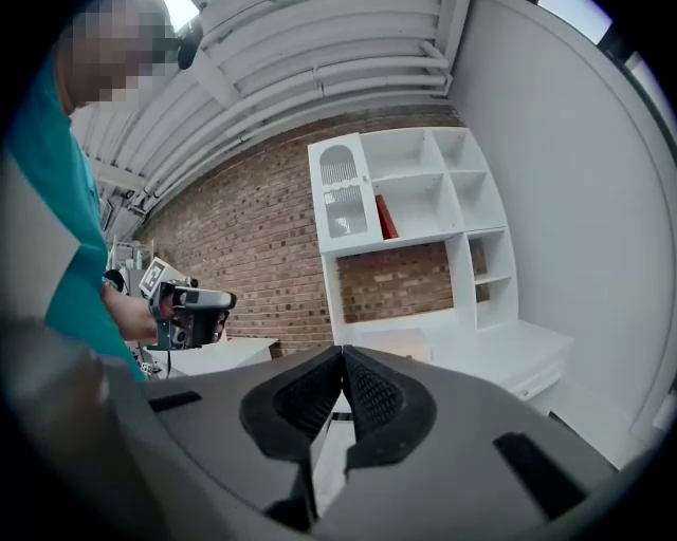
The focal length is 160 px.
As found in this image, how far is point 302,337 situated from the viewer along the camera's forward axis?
1.119m

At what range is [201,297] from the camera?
0.191m

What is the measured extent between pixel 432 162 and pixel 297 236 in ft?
3.265

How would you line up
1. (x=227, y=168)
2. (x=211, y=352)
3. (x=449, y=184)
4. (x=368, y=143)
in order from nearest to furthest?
1. (x=449, y=184)
2. (x=368, y=143)
3. (x=211, y=352)
4. (x=227, y=168)

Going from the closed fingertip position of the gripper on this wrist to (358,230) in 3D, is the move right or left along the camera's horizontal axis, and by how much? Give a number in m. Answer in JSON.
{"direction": "right", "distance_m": 0.081}

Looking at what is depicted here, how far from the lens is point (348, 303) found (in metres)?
1.062

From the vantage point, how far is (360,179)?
28.49 inches

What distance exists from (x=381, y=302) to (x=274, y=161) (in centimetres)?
144.6

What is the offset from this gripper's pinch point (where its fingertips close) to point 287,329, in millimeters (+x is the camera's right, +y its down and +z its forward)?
(-408, 384, 1034)

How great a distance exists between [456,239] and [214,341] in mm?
1017

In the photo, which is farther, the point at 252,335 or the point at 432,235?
the point at 252,335

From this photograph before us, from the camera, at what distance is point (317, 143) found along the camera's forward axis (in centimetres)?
76.9

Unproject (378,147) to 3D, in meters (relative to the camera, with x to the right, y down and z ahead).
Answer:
(0.222, -0.767, 0.832)

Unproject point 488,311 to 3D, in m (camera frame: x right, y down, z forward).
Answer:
(0.937, 0.255, 0.804)

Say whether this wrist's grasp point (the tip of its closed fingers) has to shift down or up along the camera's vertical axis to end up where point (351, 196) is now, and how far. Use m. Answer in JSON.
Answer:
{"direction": "up", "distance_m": 0.419}

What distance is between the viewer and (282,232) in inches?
45.16

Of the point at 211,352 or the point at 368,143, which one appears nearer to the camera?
the point at 368,143

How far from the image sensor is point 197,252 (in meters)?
1.326

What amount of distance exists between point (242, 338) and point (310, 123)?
2.008 meters

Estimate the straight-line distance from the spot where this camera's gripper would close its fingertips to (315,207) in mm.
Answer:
766

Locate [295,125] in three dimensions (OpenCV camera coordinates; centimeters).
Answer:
(-42.6, -134.5, 113.9)

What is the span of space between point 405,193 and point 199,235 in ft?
6.288

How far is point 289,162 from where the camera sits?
1.145 metres

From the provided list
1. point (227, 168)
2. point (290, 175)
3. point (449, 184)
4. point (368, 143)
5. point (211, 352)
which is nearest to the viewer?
point (449, 184)

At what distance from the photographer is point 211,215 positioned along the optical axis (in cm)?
128.6

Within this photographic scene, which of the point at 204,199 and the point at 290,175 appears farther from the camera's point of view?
the point at 204,199

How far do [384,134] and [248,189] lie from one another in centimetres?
117.2
